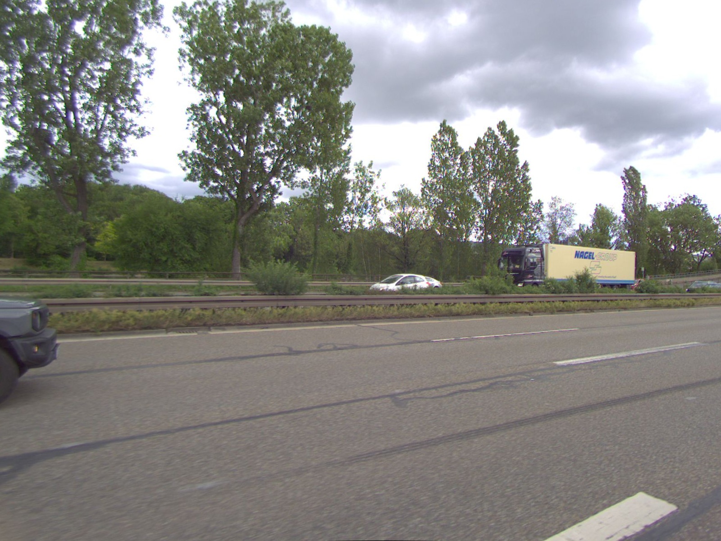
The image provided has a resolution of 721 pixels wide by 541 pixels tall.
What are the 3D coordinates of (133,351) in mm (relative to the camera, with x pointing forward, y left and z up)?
(8041, 3981, -1371)

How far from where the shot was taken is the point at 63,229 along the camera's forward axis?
102ft

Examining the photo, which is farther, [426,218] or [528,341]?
[426,218]

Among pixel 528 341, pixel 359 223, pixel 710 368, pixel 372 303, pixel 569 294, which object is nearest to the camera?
pixel 710 368

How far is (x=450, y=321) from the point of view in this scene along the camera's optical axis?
13.7 metres

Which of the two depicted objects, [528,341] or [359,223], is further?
[359,223]

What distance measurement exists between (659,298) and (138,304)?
84.0ft

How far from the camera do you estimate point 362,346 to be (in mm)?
8776

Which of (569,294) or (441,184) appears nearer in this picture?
(569,294)

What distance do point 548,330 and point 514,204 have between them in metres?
44.3

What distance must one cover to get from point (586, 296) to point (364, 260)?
3350 centimetres

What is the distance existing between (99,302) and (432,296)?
1018 cm

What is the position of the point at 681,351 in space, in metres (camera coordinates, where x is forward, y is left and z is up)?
(8.58, -6.47, -1.57)

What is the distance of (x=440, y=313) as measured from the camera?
15.5 metres

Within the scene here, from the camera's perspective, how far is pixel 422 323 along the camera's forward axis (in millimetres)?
13278

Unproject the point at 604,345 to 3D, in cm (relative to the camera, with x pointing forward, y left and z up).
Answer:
(927, -527, -155)

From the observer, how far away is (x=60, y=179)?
1170 inches

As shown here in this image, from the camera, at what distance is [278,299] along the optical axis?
1295 cm

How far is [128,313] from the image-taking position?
34.6ft

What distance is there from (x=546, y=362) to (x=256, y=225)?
1322 inches

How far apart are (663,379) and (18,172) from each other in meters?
39.1

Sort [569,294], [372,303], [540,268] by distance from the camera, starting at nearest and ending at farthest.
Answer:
[372,303], [569,294], [540,268]

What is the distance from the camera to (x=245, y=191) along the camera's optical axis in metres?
36.1
